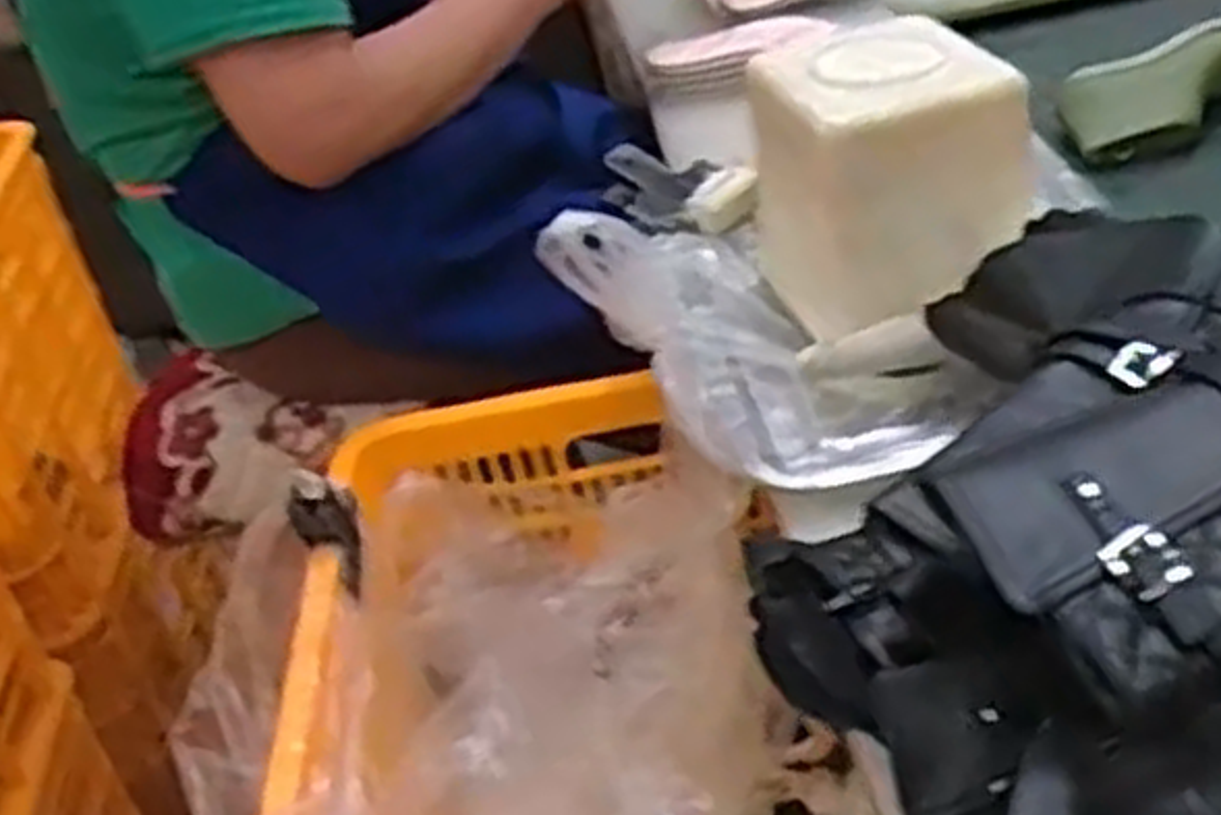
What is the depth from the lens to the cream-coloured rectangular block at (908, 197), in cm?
94.0
